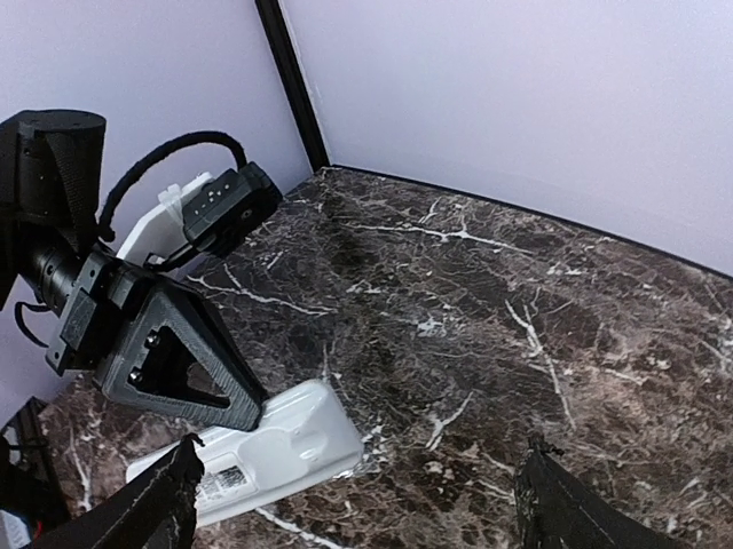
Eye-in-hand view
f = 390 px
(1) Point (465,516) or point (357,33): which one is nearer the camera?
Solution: It looks like point (465,516) is nearer.
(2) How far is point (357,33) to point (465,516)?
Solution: roughly 65.0 cm
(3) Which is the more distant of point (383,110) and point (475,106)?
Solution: Point (383,110).
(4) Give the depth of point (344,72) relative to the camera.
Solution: It's about 62.0 cm away.
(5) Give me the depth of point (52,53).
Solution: 36.6 cm.
